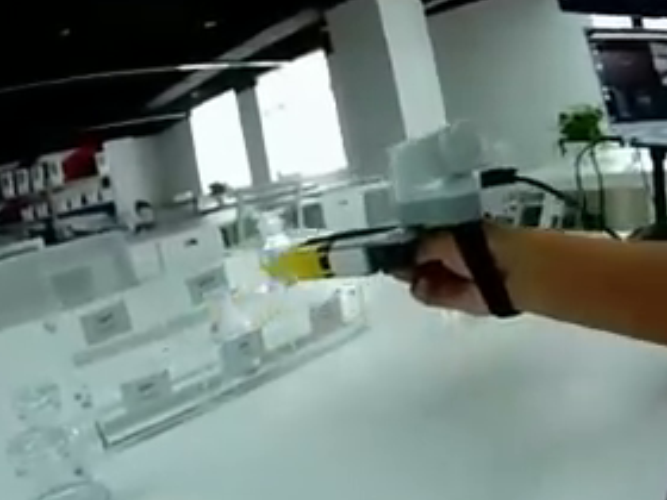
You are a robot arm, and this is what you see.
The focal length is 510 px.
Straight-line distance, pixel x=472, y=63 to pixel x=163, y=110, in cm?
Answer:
approx. 365.4 cm
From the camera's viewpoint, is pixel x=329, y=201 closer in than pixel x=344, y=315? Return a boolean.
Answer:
false
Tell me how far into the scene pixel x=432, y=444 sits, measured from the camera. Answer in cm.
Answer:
approx. 33.0 cm
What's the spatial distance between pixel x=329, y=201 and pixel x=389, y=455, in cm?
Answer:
approx. 317.3 cm
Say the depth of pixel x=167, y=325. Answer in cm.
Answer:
approx. 47.3 cm
